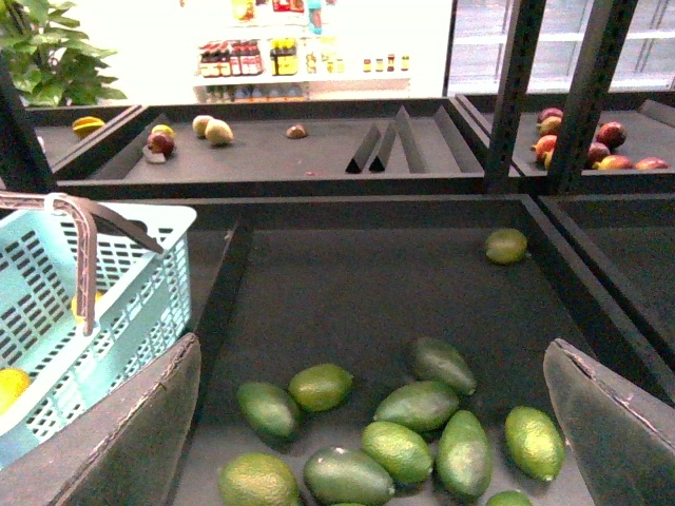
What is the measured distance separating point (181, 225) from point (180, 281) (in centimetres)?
9.3

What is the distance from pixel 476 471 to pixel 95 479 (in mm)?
448

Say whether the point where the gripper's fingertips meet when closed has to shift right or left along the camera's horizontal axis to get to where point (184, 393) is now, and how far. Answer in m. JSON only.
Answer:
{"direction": "left", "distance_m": 0.041}

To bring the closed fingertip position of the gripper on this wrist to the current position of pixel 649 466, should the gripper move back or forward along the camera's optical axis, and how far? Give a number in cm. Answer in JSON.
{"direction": "back", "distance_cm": 3.0}

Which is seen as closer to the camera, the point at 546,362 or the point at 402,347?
the point at 546,362

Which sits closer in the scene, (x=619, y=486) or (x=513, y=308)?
(x=619, y=486)

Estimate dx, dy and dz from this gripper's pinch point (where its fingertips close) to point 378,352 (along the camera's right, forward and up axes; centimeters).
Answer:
(5.2, 52.7, -11.9)

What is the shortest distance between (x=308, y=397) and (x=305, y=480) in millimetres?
105

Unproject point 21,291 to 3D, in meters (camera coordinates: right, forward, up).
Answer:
(-0.467, 0.614, -0.050)

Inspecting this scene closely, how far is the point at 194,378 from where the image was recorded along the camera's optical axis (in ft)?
0.314

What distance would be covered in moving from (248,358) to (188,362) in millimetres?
558

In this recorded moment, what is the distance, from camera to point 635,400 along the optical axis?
0.076 m

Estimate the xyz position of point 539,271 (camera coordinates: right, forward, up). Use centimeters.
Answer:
(38.0, 78.9, -2.6)

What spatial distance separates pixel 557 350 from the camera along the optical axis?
0.313 feet

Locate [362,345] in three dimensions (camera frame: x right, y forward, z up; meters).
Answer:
(0.037, 0.642, -0.133)

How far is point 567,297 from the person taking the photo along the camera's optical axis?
0.698 meters

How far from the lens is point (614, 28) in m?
0.715

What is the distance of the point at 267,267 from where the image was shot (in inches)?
32.29

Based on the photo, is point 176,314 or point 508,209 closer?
point 176,314

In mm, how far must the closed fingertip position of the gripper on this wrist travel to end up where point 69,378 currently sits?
414

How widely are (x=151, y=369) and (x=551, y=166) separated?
39.02 inches

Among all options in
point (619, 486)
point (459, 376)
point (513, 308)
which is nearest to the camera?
point (619, 486)

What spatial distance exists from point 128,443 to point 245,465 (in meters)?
0.411

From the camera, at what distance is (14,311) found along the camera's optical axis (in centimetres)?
67.1

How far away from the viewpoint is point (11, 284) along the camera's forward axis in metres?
0.597

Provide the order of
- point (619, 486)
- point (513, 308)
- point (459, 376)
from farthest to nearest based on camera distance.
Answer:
point (513, 308), point (459, 376), point (619, 486)

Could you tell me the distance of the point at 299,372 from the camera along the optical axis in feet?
1.845
